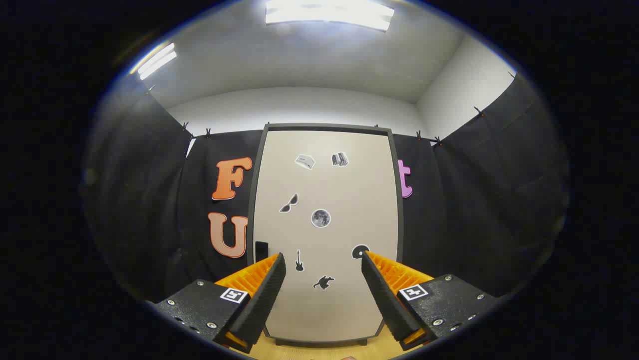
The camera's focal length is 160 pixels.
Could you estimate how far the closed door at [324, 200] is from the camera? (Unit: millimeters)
382 millimeters
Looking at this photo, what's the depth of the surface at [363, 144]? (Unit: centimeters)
43.7 centimeters
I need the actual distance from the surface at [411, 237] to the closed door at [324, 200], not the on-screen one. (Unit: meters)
0.857 meters
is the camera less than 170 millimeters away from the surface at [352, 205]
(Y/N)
N
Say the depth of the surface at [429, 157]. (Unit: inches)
44.0 inches
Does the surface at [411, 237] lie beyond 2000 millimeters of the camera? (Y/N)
N
